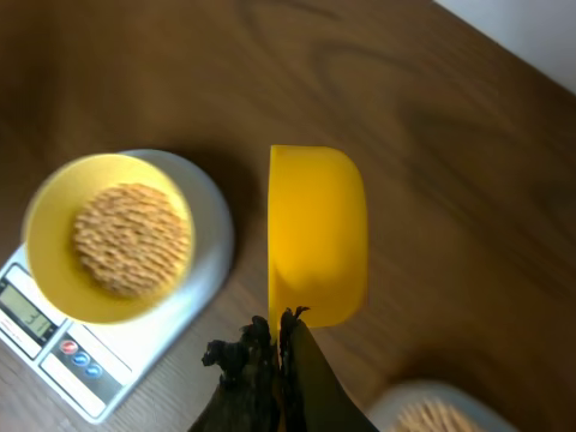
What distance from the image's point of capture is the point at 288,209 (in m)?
0.11

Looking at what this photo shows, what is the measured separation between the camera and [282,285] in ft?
0.35

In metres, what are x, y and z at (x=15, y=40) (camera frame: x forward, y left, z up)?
(0.355, 0.263, 0.170)

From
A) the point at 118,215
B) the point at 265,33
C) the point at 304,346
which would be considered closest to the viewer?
the point at 304,346

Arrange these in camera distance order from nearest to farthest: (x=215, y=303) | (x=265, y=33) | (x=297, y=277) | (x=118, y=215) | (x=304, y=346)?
(x=304, y=346)
(x=297, y=277)
(x=118, y=215)
(x=215, y=303)
(x=265, y=33)

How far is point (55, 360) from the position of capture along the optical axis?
0.32m

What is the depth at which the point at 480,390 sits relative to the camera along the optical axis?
1.115ft

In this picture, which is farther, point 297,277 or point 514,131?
point 514,131

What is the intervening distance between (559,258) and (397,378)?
176 millimetres

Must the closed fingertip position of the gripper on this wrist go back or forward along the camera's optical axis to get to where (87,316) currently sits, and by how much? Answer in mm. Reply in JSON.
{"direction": "forward", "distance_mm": 165}

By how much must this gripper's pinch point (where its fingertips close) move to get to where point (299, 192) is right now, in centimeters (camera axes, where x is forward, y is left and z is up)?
(1.9, -0.9, 4.1)

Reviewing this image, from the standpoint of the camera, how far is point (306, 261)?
0.358ft

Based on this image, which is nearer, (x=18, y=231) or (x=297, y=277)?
(x=297, y=277)

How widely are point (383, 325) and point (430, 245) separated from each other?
3.20 inches

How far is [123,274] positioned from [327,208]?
230mm

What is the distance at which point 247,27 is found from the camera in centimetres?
36.2

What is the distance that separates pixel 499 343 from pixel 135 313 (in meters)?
0.30

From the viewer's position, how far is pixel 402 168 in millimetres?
354

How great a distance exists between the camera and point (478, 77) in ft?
1.19

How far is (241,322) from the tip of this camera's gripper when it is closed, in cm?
25.4

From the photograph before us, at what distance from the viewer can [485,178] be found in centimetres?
35.6

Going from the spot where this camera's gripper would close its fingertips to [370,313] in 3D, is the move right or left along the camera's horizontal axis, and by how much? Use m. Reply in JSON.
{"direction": "right", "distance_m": 0.077}

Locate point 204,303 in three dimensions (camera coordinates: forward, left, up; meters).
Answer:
(0.320, 0.069, -0.072)

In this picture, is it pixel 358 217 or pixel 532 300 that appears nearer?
pixel 358 217

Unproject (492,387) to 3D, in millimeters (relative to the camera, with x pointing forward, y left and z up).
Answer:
(340, -173, -145)

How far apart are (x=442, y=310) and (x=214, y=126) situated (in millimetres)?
259

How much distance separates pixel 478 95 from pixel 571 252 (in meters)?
0.16
